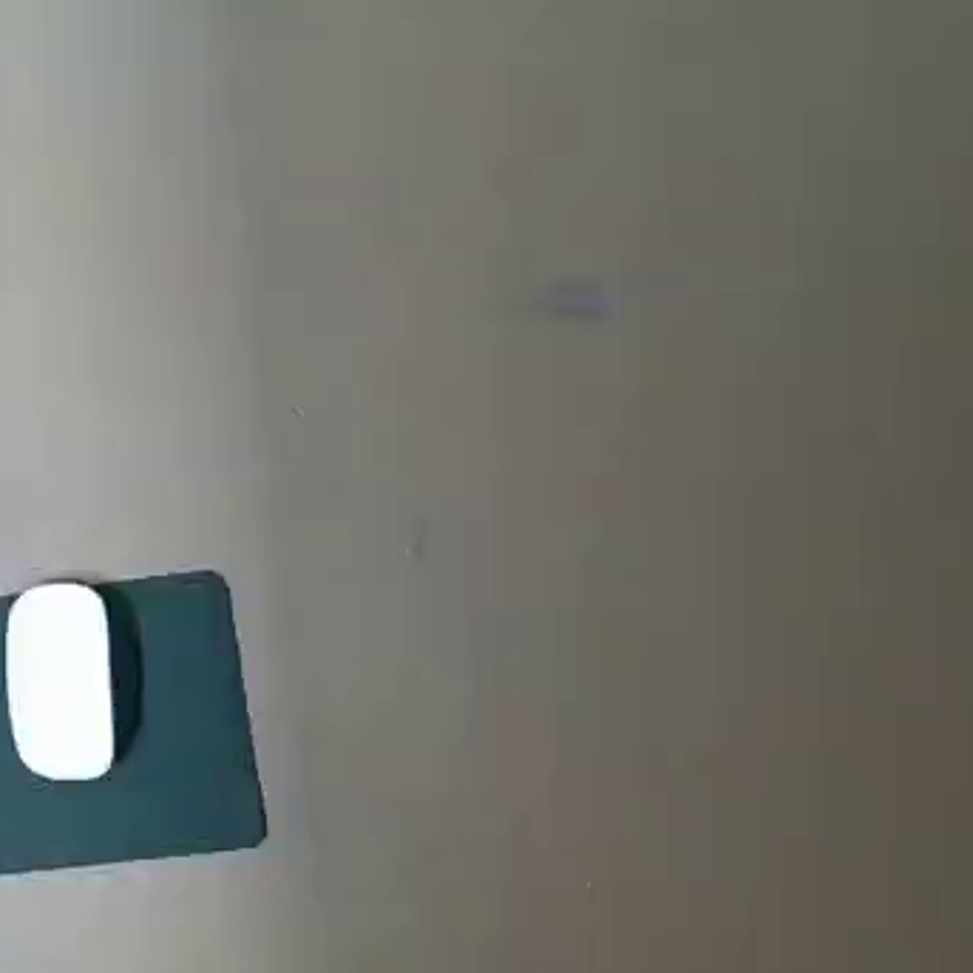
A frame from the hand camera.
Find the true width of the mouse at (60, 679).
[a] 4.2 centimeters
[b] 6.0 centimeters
[b] 6.0 centimeters
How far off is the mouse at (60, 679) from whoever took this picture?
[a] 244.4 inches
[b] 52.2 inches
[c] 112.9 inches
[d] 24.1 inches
[d] 24.1 inches
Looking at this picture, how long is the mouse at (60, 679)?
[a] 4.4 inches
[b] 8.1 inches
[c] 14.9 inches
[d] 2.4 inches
[a] 4.4 inches
